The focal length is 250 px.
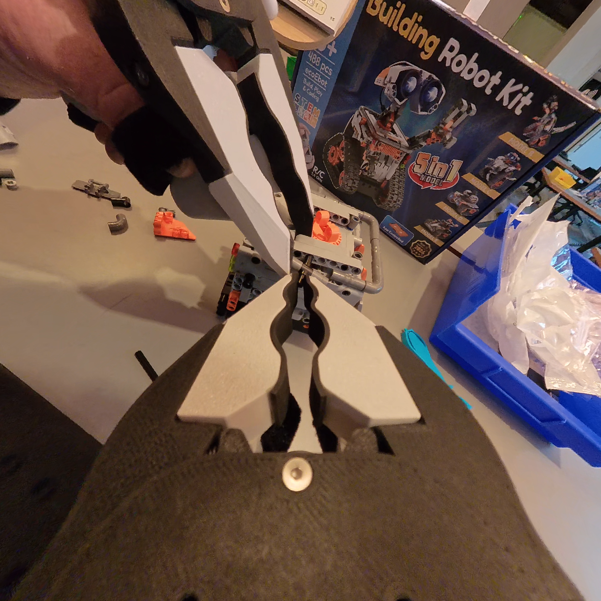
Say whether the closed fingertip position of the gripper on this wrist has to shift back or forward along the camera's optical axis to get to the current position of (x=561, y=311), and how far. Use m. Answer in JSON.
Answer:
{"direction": "forward", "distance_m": 0.095}

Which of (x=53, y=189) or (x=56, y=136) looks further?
(x=56, y=136)

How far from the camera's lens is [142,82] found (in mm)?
83

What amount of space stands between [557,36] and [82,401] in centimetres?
773.4

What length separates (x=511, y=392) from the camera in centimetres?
27.0

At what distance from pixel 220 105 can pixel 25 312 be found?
20.2 centimetres

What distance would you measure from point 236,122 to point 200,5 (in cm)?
3.4

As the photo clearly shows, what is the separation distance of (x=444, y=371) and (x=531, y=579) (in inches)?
11.57

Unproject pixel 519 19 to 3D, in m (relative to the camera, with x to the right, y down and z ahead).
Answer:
(3.811, -4.884, 4.389)

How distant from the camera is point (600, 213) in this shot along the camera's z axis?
2865 millimetres

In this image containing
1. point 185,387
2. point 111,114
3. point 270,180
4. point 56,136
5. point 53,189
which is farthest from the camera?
point 56,136

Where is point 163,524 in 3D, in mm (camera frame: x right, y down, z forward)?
(-23, 38, 43)

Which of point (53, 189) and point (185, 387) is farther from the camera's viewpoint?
point (53, 189)

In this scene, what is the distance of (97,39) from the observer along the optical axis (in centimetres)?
9.0

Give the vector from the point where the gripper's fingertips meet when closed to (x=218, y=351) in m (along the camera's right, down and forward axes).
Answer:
(-0.027, 0.031, -0.070)

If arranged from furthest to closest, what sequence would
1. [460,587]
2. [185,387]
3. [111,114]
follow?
[111,114] > [185,387] > [460,587]

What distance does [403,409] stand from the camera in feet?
0.21

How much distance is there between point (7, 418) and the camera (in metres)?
0.14

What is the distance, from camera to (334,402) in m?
0.07

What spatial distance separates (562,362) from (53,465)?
1.413 ft

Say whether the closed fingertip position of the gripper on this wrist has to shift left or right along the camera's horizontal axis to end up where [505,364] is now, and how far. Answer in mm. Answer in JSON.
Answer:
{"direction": "right", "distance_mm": 211}

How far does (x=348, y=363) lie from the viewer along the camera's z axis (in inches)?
3.10

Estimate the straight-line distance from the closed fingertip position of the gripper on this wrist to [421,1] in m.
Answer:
0.32

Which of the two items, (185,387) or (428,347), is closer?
(185,387)

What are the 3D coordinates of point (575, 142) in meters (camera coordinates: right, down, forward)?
(5.014, -2.879, 4.597)

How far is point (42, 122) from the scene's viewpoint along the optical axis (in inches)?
11.02
